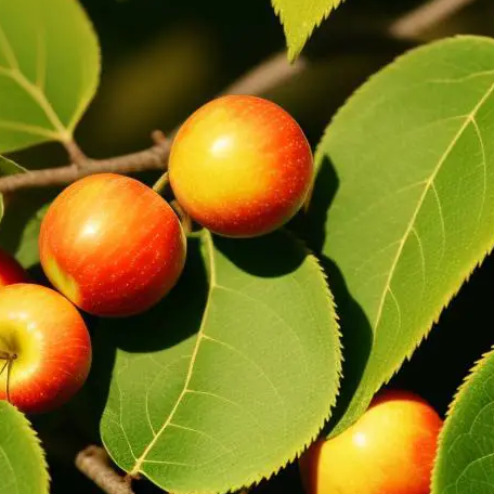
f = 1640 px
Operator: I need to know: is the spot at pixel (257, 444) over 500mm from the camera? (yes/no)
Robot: No
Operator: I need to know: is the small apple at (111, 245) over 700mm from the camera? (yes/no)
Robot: No
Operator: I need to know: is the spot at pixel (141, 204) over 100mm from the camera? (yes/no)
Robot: Yes
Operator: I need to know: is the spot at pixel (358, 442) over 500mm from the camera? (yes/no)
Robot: No
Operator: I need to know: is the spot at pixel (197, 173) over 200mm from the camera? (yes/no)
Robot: Yes
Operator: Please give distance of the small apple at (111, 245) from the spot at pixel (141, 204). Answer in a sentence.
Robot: The actual distance between the small apple at (111, 245) and the spot at pixel (141, 204) is close to 14mm.
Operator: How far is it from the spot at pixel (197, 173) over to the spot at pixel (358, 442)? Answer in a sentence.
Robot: From the spot at pixel (197, 173) to the spot at pixel (358, 442) it is 60mm.
